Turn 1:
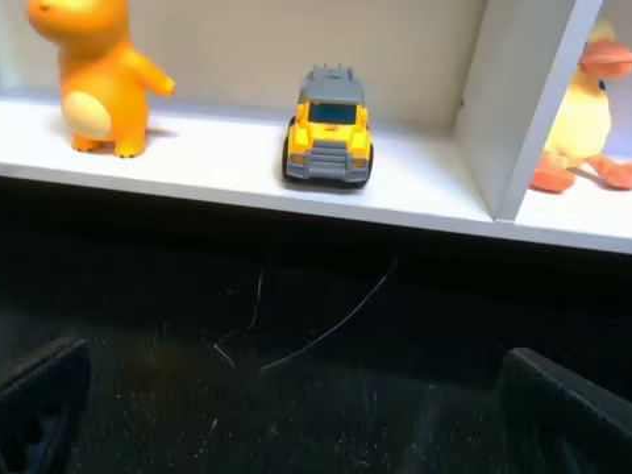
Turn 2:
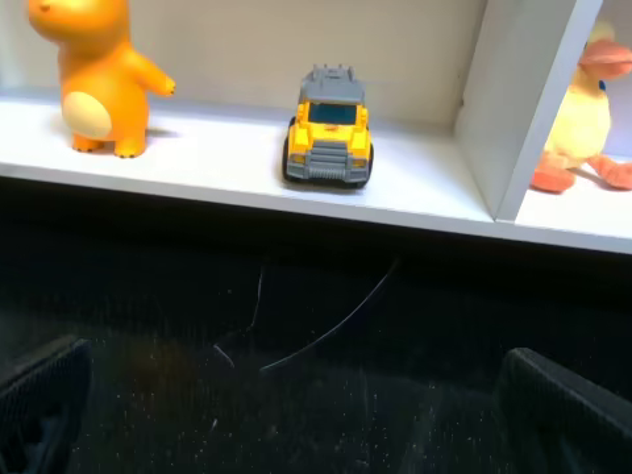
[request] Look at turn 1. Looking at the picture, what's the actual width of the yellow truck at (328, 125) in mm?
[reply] 54
